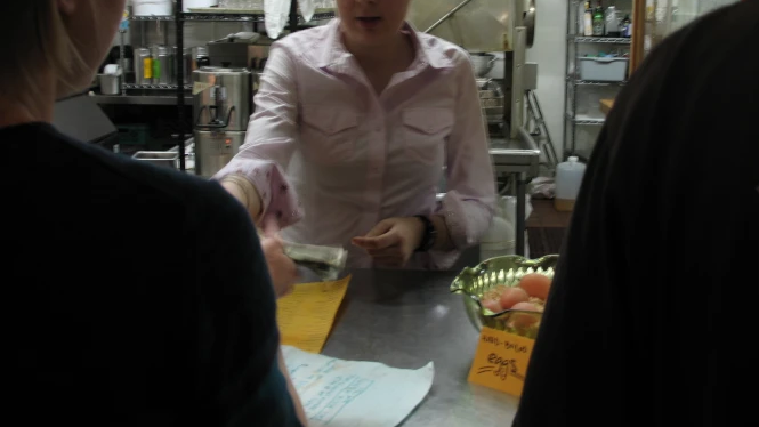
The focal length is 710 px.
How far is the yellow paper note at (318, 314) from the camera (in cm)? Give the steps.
Edges: (313, 282), (313, 353)
Physical size ~ 13.8 cm
Apparent size = 353 - 282 = 71 px
Depth = focal length * physical size / apparent size = 710 * 13.8 / 71 = 138.0 cm
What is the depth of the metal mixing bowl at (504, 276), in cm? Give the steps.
Edges: (455, 276), (552, 276)
Physical size ~ 19.1 cm
Apparent size = 552 - 455 = 97 px
Depth = focal length * physical size / apparent size = 710 * 19.1 / 97 = 139.8 cm
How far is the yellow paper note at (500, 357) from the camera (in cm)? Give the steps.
Edges: (509, 332), (493, 390)
Physical size ~ 9.6 cm
Apparent size = sqrt((509 - 493)**2 + (390 - 332)**2) = 60 px
Depth = focal length * physical size / apparent size = 710 * 9.6 / 60 = 113.6 cm
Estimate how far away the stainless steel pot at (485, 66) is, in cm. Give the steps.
Edges: (471, 58), (497, 58)
Physical size ~ 15.8 cm
Apparent size = 497 - 471 = 26 px
Depth = focal length * physical size / apparent size = 710 * 15.8 / 26 = 431.5 cm
